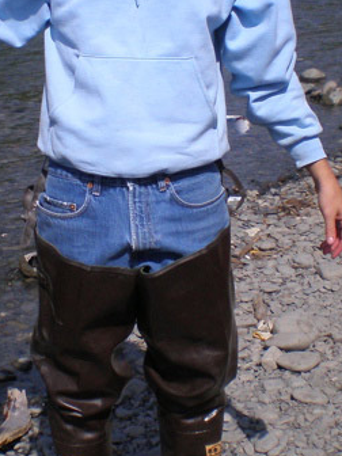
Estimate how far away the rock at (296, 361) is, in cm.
474.6
